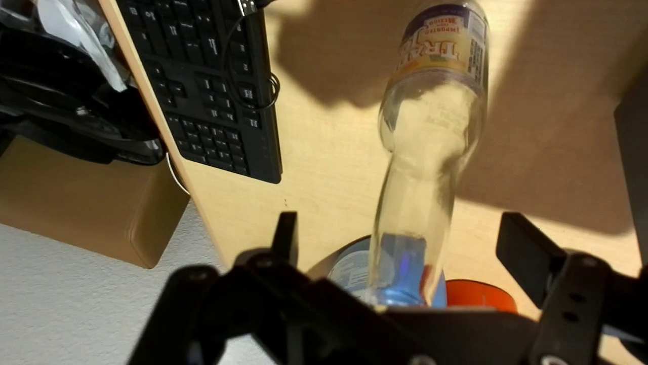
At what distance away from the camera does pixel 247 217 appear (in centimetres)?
59.0

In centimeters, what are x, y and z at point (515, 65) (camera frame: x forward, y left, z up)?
(28.9, -14.6, 9.2)

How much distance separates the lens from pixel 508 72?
294 millimetres

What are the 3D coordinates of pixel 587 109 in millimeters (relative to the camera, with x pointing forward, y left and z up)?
(298, -209, 59)

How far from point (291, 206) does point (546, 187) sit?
0.312 m

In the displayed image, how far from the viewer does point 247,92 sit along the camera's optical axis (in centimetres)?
35.1

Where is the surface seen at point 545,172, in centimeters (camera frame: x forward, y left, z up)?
(35.7, -21.0, 1.0)

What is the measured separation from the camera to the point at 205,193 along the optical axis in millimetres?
576

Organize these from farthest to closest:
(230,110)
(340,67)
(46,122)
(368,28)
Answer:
(46,122), (230,110), (340,67), (368,28)

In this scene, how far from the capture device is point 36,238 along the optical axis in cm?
83.4

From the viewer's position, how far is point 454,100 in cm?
19.7

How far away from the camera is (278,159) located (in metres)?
0.434

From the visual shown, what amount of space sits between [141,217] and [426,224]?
60.2cm

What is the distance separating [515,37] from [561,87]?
0.058 metres

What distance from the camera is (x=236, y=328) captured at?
114 millimetres

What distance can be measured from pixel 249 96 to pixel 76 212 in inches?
19.48

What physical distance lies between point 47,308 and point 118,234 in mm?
276

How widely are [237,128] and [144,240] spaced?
1.306 feet

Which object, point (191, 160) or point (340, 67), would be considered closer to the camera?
point (340, 67)

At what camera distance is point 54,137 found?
495 millimetres

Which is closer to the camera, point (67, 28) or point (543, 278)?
point (543, 278)

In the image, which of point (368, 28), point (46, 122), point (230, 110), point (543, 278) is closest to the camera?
point (543, 278)

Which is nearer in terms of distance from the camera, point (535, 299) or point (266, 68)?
point (535, 299)
